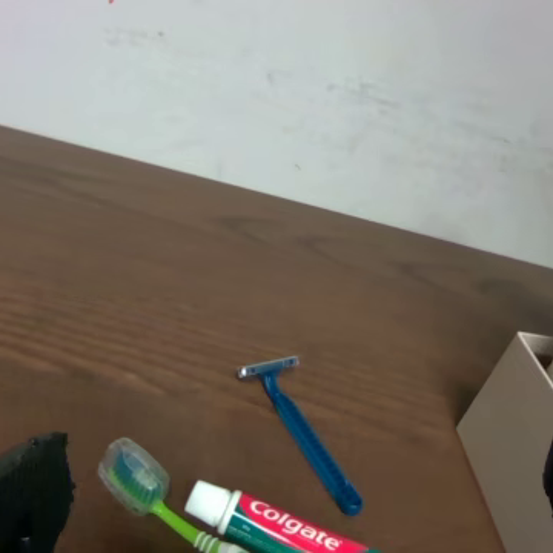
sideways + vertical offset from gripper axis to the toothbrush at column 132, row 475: left 82 millimeters and down 125 millimeters
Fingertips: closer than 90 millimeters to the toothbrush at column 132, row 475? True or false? false
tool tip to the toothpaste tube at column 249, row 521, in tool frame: left 23 millimeters, down 142 millimeters and forward 95 millimeters
